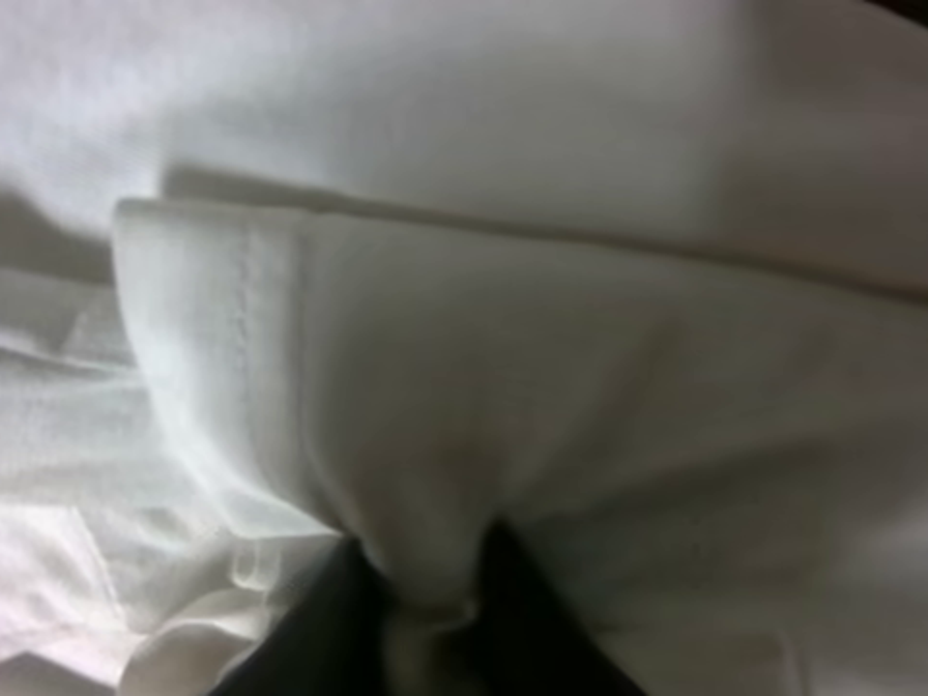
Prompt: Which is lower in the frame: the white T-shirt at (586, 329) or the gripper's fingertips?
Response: In the frame, the gripper's fingertips appear lower than the white T-shirt at (586, 329).

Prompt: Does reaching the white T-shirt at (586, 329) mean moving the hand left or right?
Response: Easy: right.

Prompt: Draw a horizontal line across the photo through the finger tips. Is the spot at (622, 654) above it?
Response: No.

